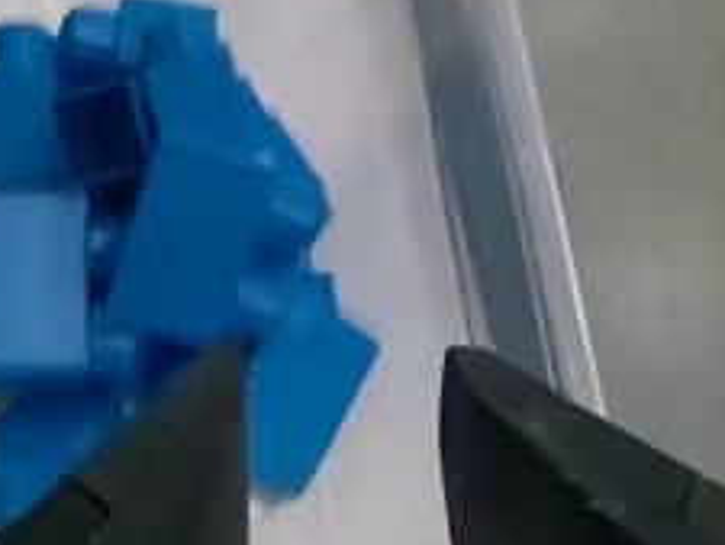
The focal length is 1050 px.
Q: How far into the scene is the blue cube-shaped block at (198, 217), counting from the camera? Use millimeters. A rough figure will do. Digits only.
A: 335
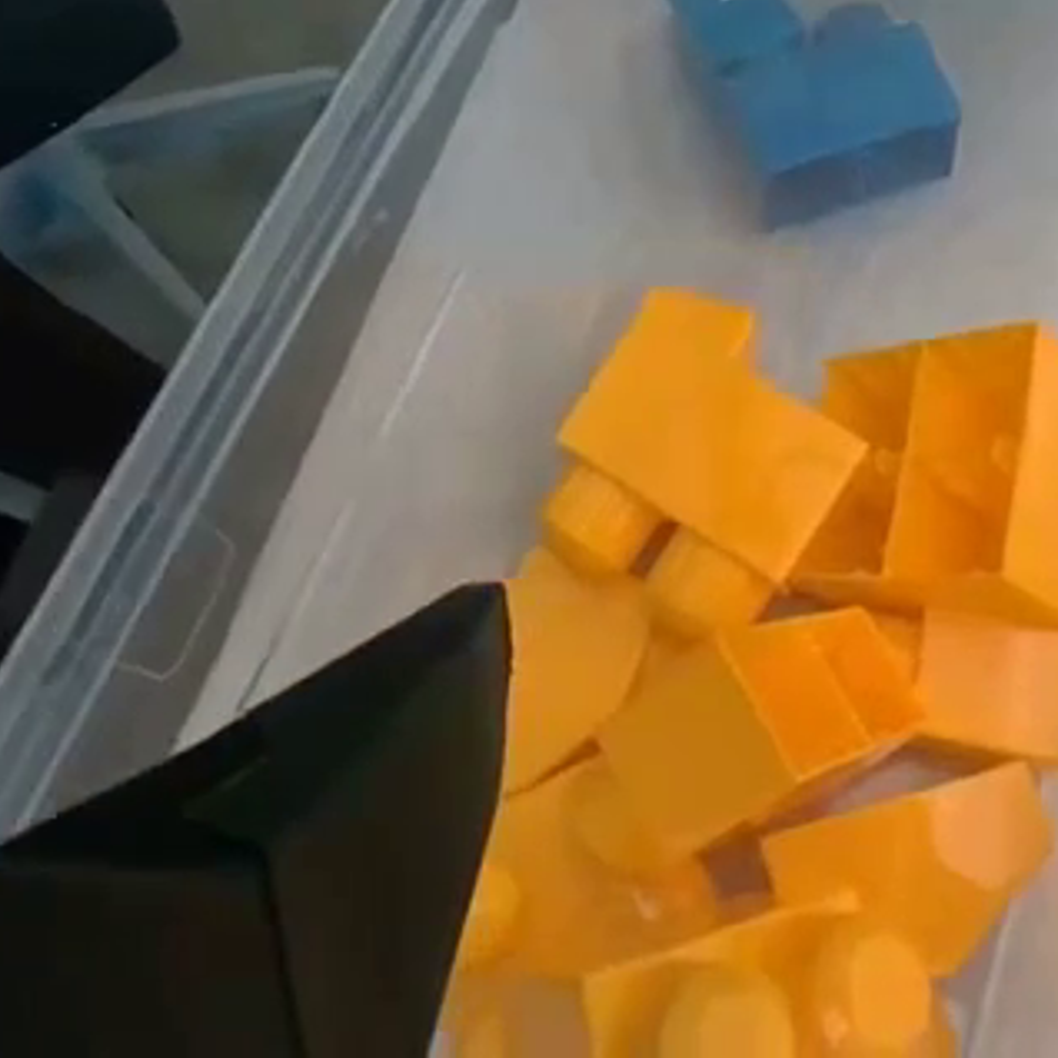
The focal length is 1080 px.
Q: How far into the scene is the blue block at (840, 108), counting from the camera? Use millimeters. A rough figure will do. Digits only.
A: 318
